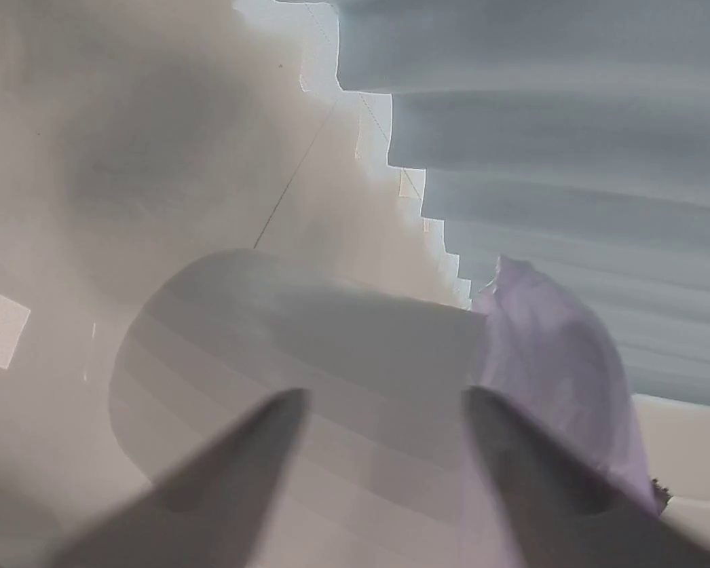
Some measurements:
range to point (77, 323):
12 inches
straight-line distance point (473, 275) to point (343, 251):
24 inches
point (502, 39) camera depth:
12 inches
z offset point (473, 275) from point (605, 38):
33 inches
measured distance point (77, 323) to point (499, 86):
21 inches
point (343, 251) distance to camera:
25 inches
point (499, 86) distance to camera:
14 inches
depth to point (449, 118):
21 inches
